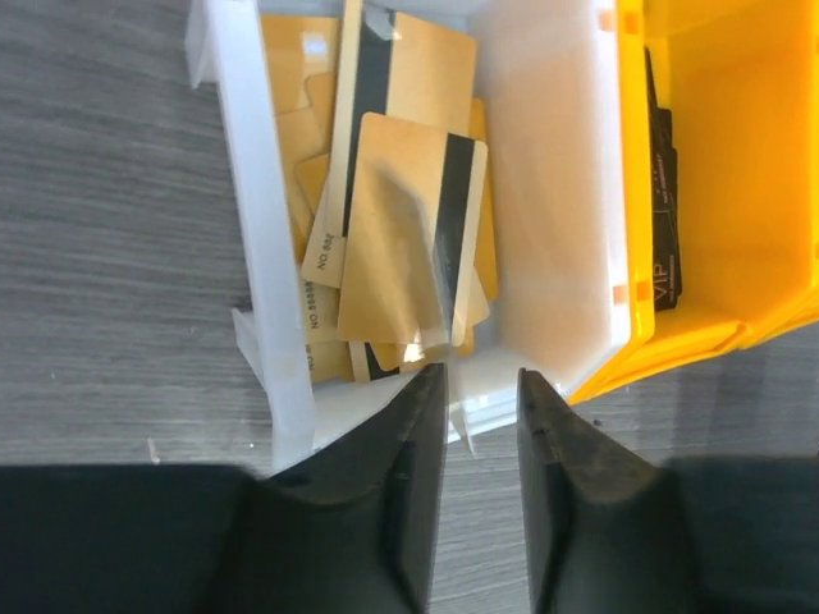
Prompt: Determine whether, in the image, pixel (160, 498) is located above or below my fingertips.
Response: In the image, pixel (160, 498) is below the fingertips.

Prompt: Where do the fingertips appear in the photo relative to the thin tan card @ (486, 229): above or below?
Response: The fingertips appear below the thin tan card @ (486, 229) in the photo.

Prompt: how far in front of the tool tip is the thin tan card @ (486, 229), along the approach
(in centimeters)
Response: Around 9.8 cm to go.

